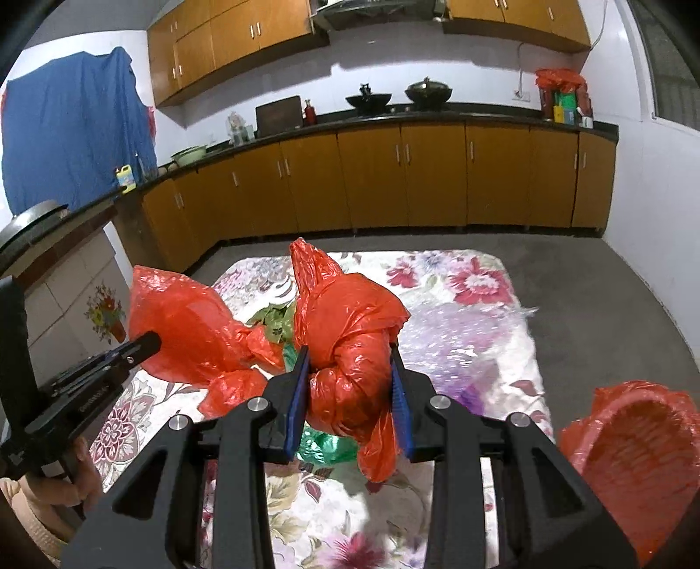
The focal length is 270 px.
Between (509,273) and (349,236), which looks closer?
(509,273)

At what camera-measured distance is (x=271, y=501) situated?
172mm

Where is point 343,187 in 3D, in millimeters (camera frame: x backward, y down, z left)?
(-1598, -602, 37)

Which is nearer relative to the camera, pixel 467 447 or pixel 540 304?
pixel 467 447

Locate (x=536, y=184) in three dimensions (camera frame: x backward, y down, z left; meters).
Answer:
(-1.286, -0.614, -1.148)

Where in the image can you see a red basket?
(648, 451)

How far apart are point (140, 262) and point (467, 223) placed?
2.34 meters

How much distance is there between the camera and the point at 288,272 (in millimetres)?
494

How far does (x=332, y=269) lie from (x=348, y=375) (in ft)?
0.24

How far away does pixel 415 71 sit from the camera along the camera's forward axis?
1481 mm

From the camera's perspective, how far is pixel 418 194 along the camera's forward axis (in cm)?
152.6

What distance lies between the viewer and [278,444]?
6.3 cm

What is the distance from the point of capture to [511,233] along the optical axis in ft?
5.06

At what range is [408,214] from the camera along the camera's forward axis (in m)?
1.61

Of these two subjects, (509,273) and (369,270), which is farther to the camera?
(509,273)

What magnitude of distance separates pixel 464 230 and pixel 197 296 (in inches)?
67.64

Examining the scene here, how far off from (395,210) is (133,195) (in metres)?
1.73

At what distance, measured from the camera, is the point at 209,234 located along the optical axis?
1.90 m
